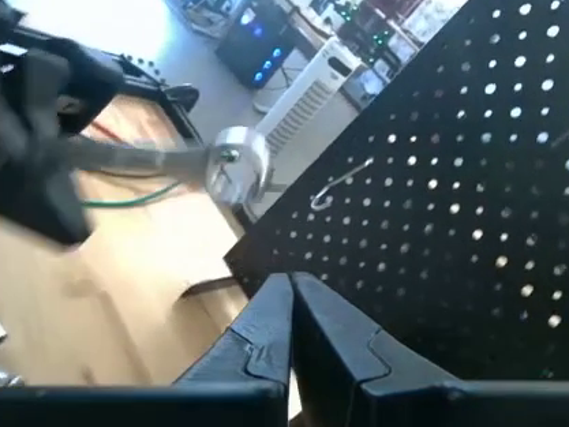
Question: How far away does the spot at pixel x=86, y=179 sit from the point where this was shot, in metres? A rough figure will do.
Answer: 0.45 metres.

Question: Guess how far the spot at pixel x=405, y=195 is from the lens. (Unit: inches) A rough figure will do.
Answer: 14 inches.

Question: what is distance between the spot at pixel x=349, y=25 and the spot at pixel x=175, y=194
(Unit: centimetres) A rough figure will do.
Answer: 323 centimetres.

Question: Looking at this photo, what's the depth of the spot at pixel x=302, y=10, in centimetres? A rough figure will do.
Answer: 308 centimetres.

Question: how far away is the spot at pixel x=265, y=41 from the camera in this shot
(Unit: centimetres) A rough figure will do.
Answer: 326 centimetres.

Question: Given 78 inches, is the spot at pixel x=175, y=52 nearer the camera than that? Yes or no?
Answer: No.

